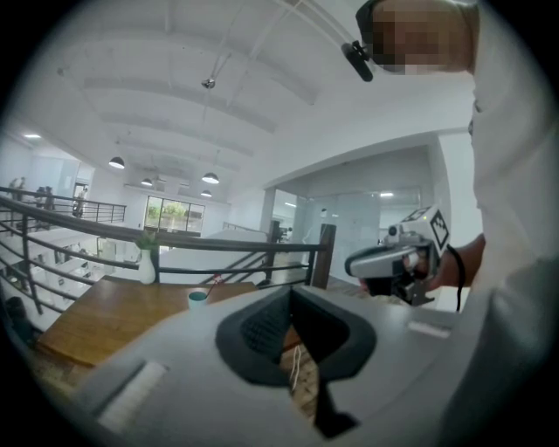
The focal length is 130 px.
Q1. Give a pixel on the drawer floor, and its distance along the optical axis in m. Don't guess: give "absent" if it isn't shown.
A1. absent

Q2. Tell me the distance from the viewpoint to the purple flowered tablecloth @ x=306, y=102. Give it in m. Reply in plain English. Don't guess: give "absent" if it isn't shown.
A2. absent

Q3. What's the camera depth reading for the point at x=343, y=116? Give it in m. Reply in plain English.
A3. The point at x=343, y=116 sits about 1.56m away.

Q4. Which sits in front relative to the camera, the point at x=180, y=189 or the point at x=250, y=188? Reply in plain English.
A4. The closer one is the point at x=250, y=188.

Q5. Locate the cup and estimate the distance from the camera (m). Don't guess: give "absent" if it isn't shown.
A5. x=198, y=298, 0.55m

